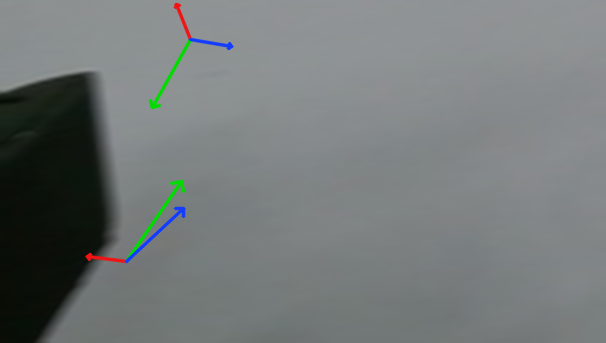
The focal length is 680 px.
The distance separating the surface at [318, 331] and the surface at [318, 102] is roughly 5.2 centimetres.
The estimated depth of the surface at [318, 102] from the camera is 15.7 centimetres.
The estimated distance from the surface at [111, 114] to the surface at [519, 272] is 9.4 centimetres.
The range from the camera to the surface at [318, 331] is 13.2 centimetres.
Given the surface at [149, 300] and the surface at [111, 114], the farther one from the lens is the surface at [111, 114].
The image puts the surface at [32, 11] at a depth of 16.8 centimetres.
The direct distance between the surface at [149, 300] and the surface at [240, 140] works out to 3.8 centimetres.
